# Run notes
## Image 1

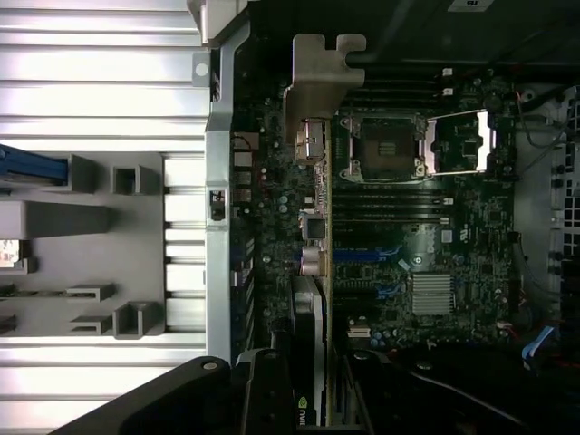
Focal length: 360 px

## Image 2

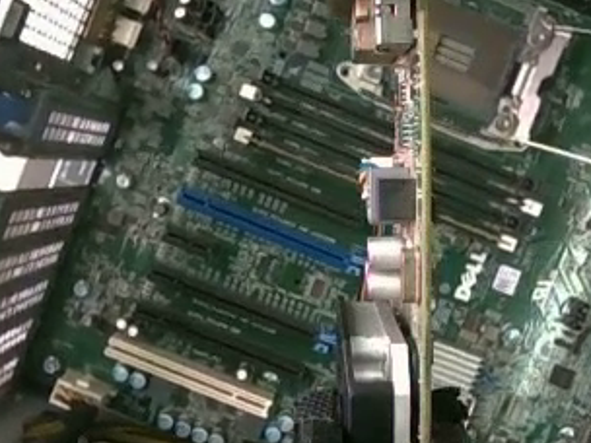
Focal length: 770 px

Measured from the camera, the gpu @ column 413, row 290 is 14.3 cm away.
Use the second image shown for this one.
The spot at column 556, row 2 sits 37.5 cm from the camera.
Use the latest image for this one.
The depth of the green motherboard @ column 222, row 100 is 38.4 cm.
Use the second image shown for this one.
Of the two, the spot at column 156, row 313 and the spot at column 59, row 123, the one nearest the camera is the spot at column 59, row 123.
